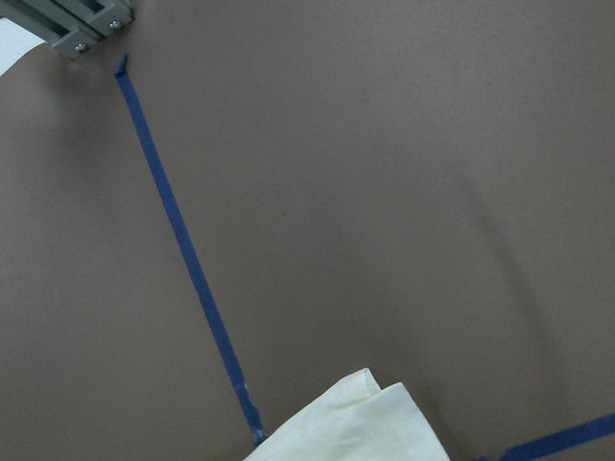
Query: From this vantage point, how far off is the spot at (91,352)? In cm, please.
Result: Approx. 32.6 cm
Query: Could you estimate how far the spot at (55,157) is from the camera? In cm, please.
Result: Approx. 34.9 cm
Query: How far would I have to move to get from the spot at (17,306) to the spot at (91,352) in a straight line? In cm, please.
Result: Approx. 7.7 cm
